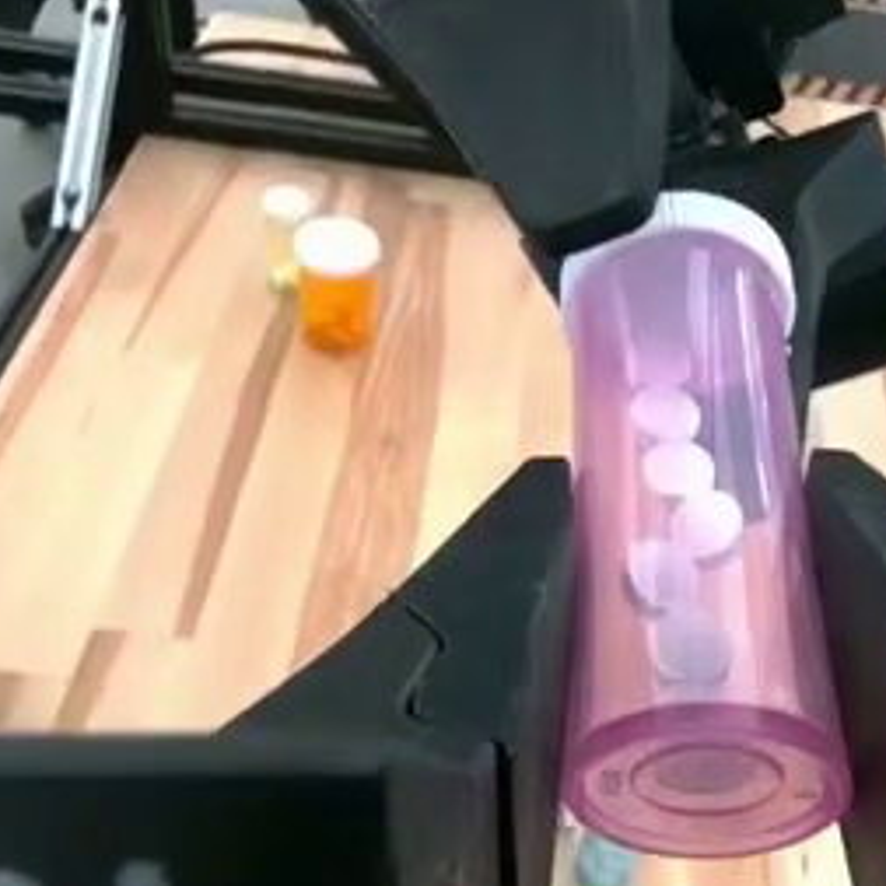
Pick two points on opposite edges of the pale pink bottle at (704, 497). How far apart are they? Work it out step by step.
True size ≈ 6.5 cm
Opposite edges: (703, 194), (707, 855)
Apparent size = √((707 - 703)² + (855 - 194)²) = 661 px
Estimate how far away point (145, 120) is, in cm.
77.4
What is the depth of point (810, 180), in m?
0.170
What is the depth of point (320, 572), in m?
0.541
